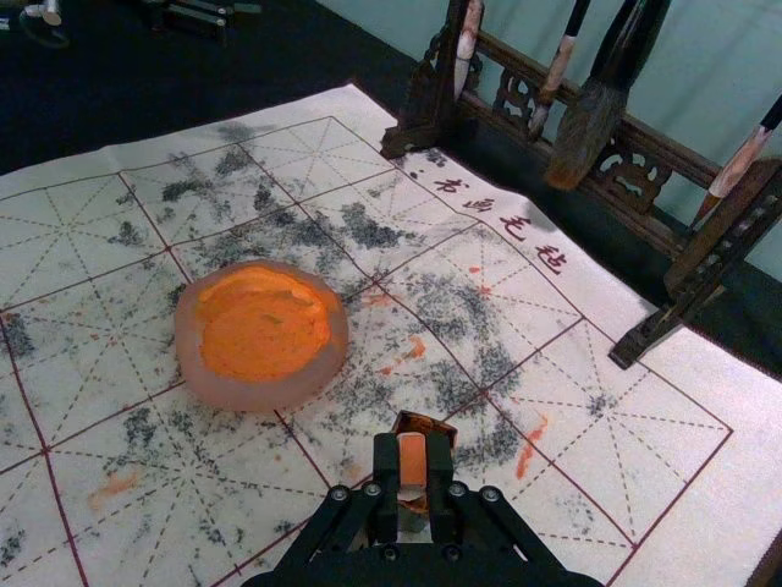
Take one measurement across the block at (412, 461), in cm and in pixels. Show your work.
Actual span ≈ 1.6 cm
Endpoints: (411, 433), (413, 486)
Span in pixels = √((413 − 411)² + (486 − 433)²) = 53 px
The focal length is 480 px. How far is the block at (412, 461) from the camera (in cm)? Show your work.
Depth = focal length × actual span / span in pixels = 480 × 1.6 / 53 = 14.5 cm
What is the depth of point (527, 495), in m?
0.233
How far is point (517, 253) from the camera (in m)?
0.339
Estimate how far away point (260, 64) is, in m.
0.521
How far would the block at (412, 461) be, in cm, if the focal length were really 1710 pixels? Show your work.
Depth = focal length × actual span / span in pixels = 1710 × 1.6 / 53 = 51.6 cm
